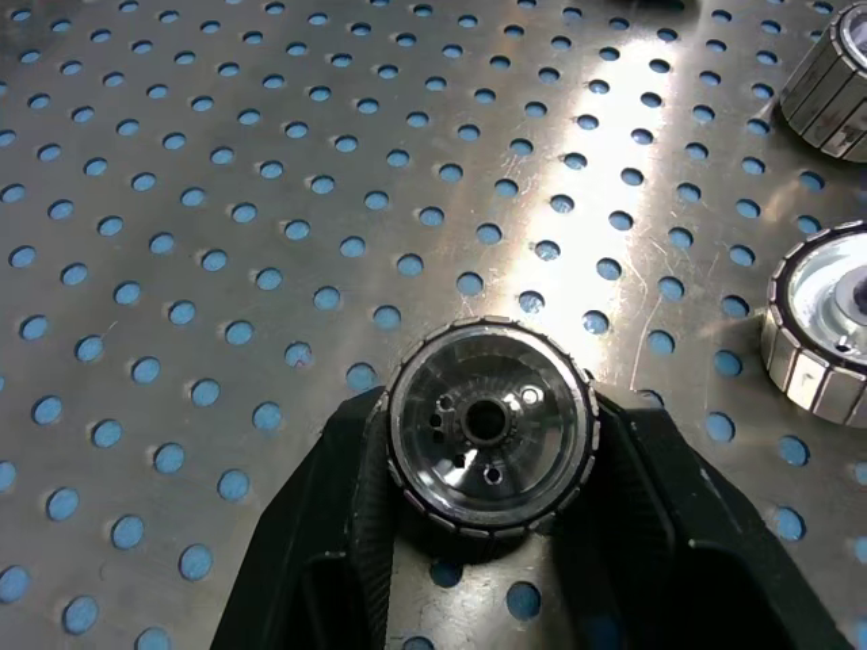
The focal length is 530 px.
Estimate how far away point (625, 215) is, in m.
0.13
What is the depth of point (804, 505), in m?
0.10
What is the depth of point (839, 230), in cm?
10.4
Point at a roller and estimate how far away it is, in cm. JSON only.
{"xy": [491, 431], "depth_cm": 9.7}
